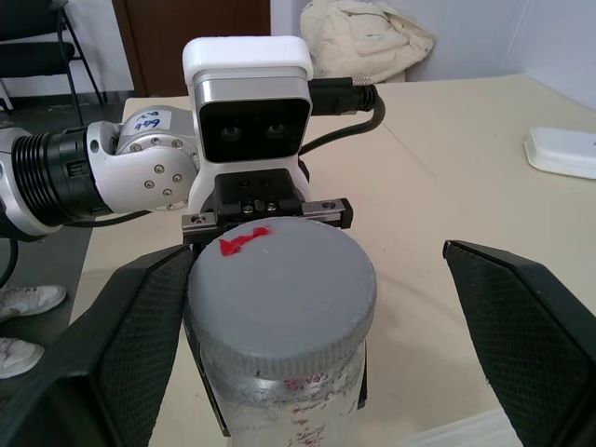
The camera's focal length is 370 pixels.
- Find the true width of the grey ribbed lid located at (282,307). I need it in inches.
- Probably around 1.7 in.
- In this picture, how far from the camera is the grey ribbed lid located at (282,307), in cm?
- Approximately 8.3 cm.
